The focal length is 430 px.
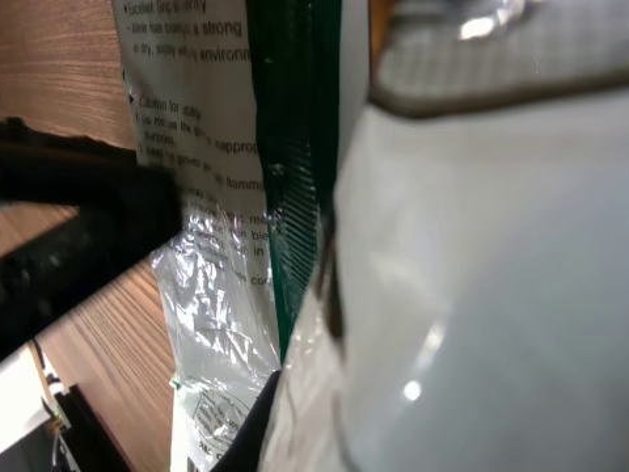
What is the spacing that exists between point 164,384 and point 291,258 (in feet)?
0.43

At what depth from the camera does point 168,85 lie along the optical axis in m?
0.10

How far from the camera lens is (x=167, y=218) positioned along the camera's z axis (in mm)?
95

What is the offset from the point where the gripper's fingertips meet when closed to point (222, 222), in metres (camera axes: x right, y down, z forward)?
(-0.020, -0.038, 0.008)

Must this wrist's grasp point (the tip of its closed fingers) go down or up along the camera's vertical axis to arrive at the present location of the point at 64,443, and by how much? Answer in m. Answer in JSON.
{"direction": "down", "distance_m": 0.138}

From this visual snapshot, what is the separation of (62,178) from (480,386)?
0.08 m

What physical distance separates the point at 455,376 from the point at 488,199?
3.0cm

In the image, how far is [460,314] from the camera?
0.06 m

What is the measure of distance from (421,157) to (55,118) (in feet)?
0.61

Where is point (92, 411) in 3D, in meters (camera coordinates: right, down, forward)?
(-0.196, 0.154, 0.369)

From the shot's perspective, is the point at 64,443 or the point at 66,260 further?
the point at 64,443

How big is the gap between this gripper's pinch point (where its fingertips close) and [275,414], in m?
0.03

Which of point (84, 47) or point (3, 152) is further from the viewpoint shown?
point (84, 47)

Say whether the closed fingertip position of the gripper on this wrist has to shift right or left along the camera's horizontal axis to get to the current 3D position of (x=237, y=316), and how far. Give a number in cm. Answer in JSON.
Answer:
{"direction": "left", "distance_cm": 1.8}

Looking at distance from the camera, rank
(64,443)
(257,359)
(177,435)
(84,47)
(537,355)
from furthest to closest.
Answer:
(64,443)
(177,435)
(84,47)
(257,359)
(537,355)

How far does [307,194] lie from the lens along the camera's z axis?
79 mm

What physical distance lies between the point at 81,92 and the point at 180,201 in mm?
77

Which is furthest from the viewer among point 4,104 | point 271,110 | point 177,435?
point 4,104

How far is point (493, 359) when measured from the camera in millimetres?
63

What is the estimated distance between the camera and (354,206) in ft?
0.24

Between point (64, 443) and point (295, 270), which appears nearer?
point (295, 270)

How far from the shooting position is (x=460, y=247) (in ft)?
0.20

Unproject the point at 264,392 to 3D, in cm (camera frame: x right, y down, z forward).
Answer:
(-0.9, 2.9, 7.9)

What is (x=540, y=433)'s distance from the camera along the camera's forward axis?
2.40 inches

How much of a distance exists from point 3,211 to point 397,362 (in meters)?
0.45

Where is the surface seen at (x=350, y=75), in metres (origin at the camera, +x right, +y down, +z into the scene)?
(0.006, -0.025, 0.065)

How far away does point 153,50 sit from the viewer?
0.10m
